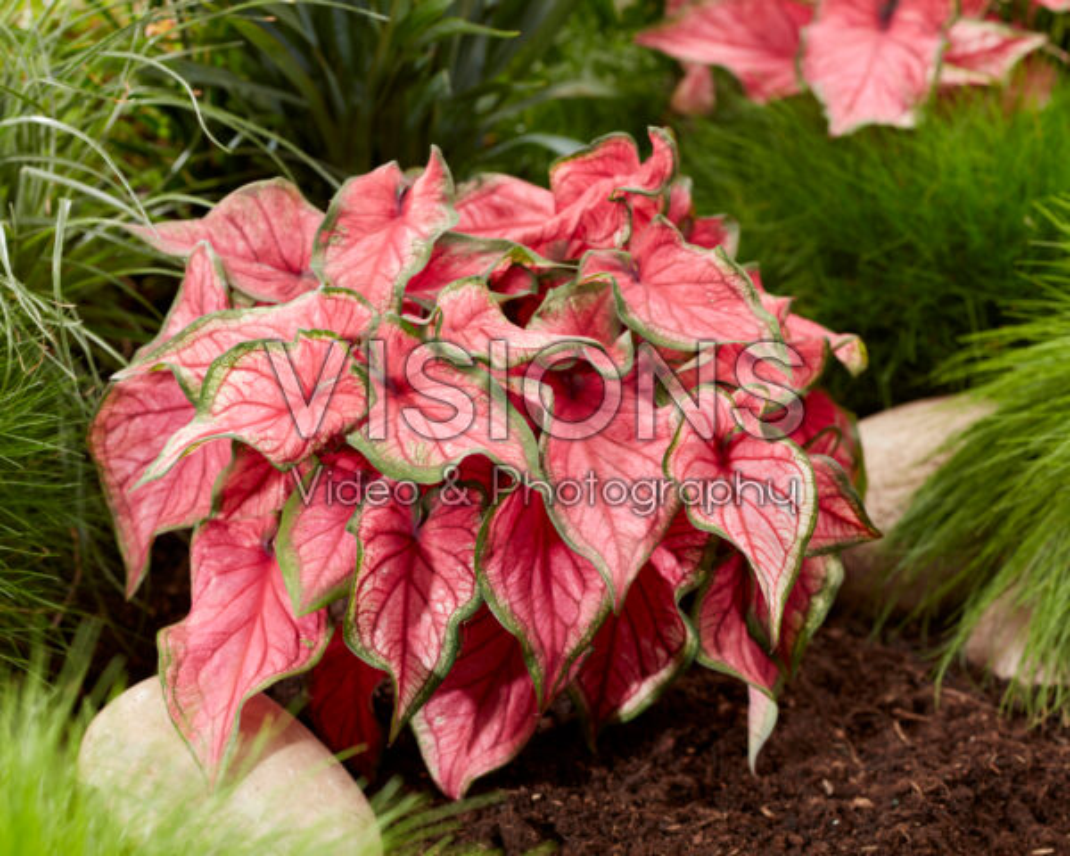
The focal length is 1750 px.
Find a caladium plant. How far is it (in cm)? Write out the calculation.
Pixel: (480, 455)
Opposite edges: (100, 466), (855, 444)
Size in pixels = √((855 - 100)² + (466 - 444)²) = 755 px
Physical size ≈ 38.8 cm
Distance = focal length × physical size / size in pixels = 1750 × 38.8 / 755 = 89.9 cm
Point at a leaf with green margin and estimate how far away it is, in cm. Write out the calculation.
Pixel: (232, 637)
Opposite edges: (207, 774), (261, 518)
Size in pixels = √((261 - 207)² + (774 - 518)²) = 262 px
Physical size ≈ 13.3 cm
Distance = focal length × physical size / size in pixels = 1750 × 13.3 / 262 = 88.8 cm
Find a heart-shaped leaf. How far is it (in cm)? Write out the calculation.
Pixel: (412, 592)
Opposite edges: (393, 737), (436, 494)
Size in pixels = √((436 - 393)² + (737 - 494)²) = 247 px
Physical size ≈ 12.3 cm
Distance = focal length × physical size / size in pixels = 1750 × 12.3 / 247 = 87.1 cm
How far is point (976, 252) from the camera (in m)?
1.217
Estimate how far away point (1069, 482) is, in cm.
102.2
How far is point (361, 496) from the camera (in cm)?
89.5
